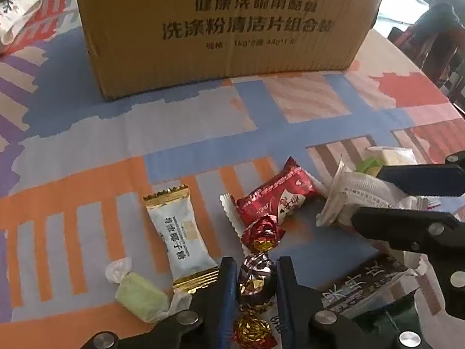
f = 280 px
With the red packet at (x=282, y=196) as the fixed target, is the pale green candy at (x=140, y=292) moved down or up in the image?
Up.
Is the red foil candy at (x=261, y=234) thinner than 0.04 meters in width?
Yes.
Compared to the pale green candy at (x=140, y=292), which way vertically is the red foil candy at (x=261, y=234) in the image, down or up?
Up.
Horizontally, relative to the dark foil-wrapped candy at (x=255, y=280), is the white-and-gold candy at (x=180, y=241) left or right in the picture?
Left.
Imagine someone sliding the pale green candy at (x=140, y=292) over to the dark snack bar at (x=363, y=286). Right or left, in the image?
Right.
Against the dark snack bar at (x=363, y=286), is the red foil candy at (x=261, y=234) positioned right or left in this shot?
Left.
